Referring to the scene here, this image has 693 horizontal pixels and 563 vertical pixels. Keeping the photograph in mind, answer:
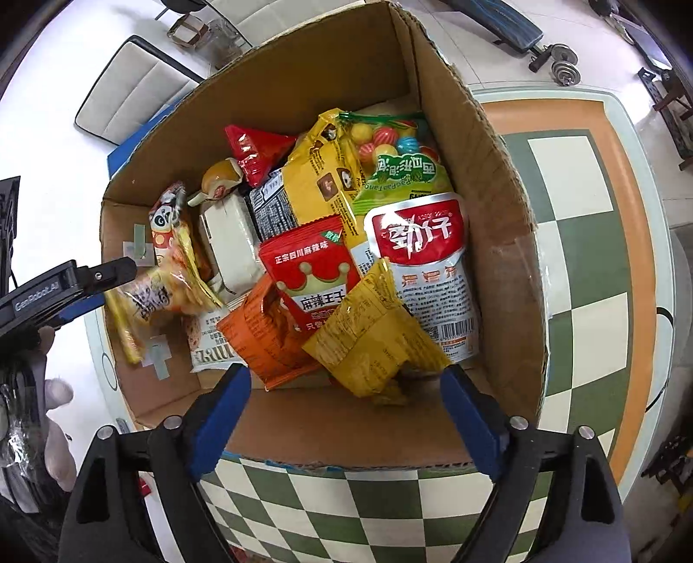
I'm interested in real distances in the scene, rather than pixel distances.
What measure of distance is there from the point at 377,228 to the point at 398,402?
0.112 meters

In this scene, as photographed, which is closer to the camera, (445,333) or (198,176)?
(445,333)

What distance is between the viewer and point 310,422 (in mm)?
165

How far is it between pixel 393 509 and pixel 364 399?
185 millimetres

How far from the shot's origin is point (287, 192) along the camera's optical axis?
0.607 ft

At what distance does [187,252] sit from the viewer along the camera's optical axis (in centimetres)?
21.7

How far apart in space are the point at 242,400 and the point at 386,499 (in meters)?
0.246

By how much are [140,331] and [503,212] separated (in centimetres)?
32.6

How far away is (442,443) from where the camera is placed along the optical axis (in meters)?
0.107

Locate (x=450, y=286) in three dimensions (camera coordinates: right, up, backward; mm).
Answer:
(68, 5, -161)

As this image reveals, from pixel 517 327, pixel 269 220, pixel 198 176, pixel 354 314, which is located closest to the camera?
pixel 517 327

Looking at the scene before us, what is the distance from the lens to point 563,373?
0.168 m

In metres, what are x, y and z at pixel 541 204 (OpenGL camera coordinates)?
(0.160, 0.072, -0.165)

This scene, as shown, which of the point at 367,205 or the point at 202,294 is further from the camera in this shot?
the point at 202,294

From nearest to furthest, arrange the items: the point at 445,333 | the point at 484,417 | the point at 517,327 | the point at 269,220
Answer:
1. the point at 484,417
2. the point at 517,327
3. the point at 445,333
4. the point at 269,220

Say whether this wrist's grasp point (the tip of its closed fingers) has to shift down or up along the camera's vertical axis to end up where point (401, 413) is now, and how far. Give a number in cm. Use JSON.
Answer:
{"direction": "down", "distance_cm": 3.7}

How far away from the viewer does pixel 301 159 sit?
0.606 feet

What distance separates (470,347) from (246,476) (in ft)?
1.137

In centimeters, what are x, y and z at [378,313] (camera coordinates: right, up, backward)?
(1.8, -1.1, -14.5)

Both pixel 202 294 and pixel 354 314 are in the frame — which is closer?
pixel 354 314

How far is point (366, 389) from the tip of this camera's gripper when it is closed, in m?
0.030

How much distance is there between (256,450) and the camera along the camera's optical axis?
0.443ft

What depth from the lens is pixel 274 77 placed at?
0.140m

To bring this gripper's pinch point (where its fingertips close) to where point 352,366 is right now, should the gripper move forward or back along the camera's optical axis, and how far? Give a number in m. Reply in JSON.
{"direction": "forward", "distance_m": 0.023}

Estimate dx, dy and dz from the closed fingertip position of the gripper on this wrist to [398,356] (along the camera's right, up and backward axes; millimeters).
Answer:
(27, 4, -5)

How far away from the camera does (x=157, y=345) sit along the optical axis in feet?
0.818

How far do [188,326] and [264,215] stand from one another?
0.492ft
